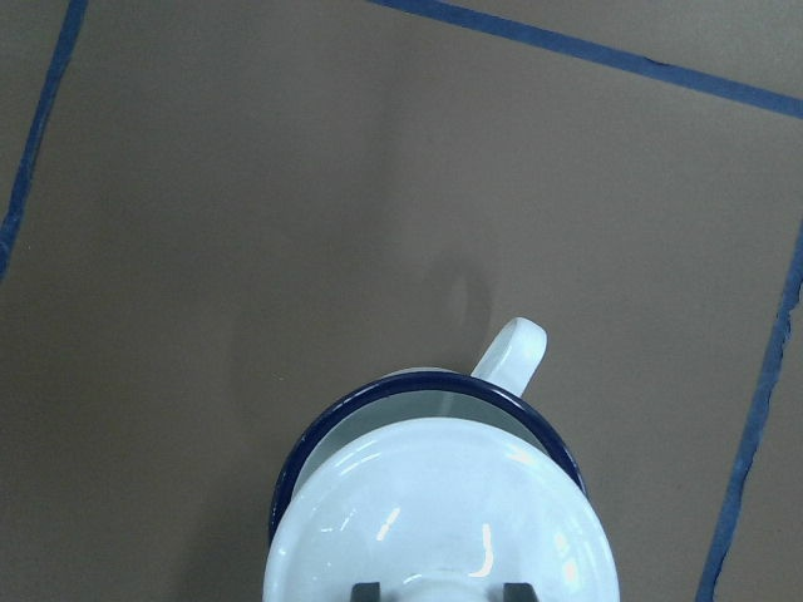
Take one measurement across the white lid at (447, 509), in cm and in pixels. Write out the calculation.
Physical span ≈ 8.4 cm
Edges: (286, 509), (591, 509)
Span in pixels = 591 − 286 = 305 px
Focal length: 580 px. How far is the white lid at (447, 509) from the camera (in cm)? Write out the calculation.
Depth = focal length × physical span ÷ span in pixels = 580 × 8.4 ÷ 305 = 16.0 cm
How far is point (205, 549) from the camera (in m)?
0.302
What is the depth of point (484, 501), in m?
0.157
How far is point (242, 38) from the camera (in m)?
0.307
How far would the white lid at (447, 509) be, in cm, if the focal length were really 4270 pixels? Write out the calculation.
Depth = focal length × physical span ÷ span in pixels = 4270 × 8.4 ÷ 305 = 117.6 cm
